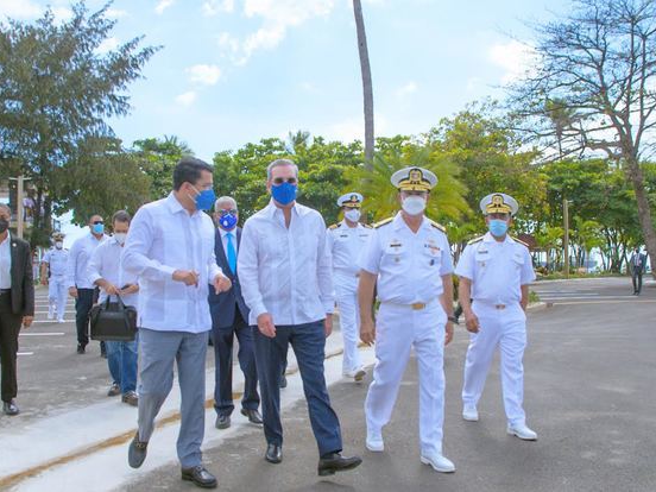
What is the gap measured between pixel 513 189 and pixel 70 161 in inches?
870

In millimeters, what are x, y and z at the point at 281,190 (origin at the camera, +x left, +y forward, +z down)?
(317, 4849, -373)

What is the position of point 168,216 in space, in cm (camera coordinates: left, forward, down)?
(101, 455, -18)

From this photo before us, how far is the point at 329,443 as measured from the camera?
458 cm

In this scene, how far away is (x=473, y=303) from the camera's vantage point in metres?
6.24

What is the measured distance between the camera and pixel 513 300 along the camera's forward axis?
604 cm

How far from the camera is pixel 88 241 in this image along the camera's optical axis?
10.1 meters

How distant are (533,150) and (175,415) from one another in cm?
2220

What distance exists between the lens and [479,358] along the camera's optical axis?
618cm

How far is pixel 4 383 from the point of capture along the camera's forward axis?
644cm

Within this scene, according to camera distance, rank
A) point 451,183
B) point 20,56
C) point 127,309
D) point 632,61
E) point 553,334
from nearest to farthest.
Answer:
point 127,309 < point 553,334 < point 451,183 < point 632,61 < point 20,56

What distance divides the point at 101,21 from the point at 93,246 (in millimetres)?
32385

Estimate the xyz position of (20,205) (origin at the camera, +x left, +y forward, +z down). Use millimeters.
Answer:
(15364, 35780, -2050)

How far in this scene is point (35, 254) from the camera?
4286cm

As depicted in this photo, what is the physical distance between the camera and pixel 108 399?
7021 mm

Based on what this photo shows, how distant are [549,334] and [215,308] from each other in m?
8.16

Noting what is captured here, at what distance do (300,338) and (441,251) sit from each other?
1.27m

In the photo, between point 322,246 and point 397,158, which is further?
point 397,158

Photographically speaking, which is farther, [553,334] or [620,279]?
[620,279]

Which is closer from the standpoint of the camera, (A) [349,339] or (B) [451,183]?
(A) [349,339]

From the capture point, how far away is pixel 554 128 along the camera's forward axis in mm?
25333

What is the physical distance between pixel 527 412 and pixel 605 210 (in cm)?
4354

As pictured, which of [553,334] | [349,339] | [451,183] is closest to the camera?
[349,339]
